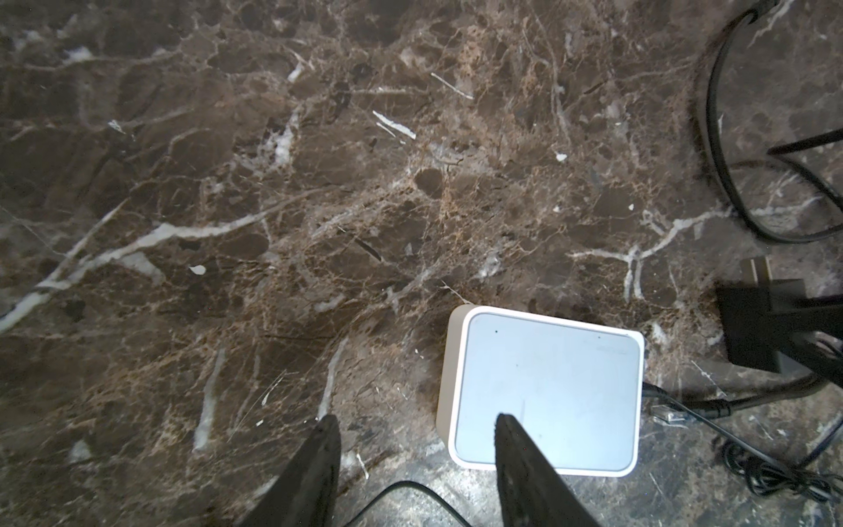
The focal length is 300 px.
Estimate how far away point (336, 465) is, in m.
0.09
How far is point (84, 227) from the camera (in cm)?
13.1
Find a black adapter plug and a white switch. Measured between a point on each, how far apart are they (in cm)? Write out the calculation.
Black adapter plug: at (747, 319), depth ≈ 18.6 cm
White switch: at (547, 392), depth ≈ 14.7 cm
Difference in the image plane ≈ 14.7 cm
Depth difference = 18.6 - 14.7 = 3.9 cm
Total distance = sqrt(difference in the image plane^2 + depth difference^2) = sqrt(14.7^2 + 3.9^2) = 15.2 cm
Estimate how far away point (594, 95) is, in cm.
19.1
